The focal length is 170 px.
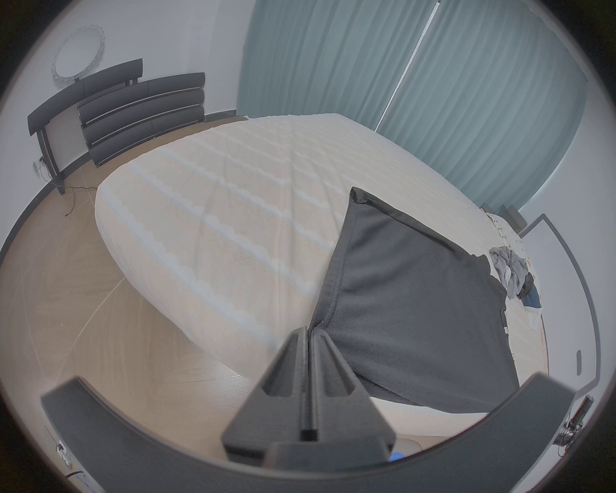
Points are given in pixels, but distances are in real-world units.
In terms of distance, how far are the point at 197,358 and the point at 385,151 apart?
1145mm

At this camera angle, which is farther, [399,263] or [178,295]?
[399,263]

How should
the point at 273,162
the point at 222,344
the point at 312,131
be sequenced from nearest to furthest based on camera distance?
the point at 222,344
the point at 273,162
the point at 312,131

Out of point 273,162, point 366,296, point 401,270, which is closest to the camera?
point 366,296

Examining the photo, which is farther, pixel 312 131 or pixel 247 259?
pixel 312 131

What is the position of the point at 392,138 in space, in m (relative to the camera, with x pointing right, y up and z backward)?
(0.768, 0.971, -1.237)

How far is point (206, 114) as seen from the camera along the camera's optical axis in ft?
4.51

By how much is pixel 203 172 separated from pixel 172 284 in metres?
0.21

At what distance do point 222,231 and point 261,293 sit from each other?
0.327ft

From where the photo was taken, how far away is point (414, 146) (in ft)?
3.89

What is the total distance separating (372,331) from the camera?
167mm

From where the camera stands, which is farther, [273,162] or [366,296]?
[273,162]

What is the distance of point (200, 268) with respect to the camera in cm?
17.1

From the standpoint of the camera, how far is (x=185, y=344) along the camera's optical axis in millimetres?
401

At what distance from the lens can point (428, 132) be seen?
1.05 m

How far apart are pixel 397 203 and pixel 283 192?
0.30 metres

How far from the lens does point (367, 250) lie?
0.794 feet

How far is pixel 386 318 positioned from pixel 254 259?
17.7 cm

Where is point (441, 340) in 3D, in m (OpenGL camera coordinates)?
(0.189, -0.133, -0.174)

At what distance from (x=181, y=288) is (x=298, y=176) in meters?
0.29

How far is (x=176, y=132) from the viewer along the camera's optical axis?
1153 mm

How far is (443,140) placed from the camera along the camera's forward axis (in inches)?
40.03

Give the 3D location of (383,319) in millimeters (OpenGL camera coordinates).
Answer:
(92, -88, -180)
